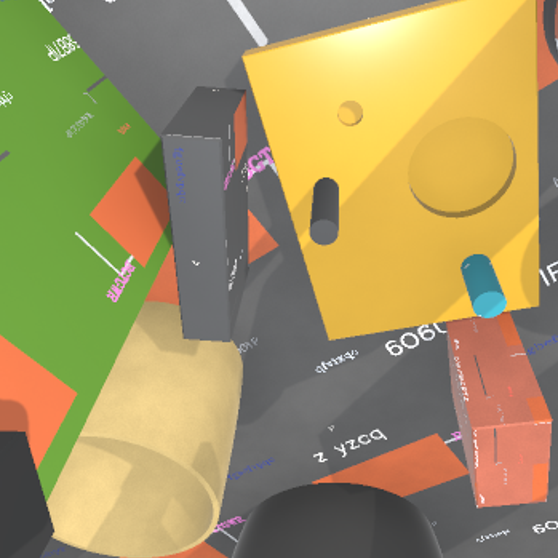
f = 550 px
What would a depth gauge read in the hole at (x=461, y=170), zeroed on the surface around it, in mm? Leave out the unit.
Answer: 6
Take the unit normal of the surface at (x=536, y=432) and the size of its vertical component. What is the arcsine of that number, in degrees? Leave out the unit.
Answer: 90
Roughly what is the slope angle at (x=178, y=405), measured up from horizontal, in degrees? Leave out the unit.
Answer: 90
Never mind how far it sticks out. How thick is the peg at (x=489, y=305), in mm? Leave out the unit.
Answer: 15
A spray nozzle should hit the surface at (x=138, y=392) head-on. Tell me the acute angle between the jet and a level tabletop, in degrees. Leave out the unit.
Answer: 0
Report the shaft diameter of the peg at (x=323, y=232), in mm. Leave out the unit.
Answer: 12
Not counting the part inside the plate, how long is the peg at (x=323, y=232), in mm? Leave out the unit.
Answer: 39
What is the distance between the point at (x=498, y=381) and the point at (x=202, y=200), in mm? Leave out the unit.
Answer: 159
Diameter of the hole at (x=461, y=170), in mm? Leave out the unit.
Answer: 47
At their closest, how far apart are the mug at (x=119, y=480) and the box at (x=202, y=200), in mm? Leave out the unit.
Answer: 30
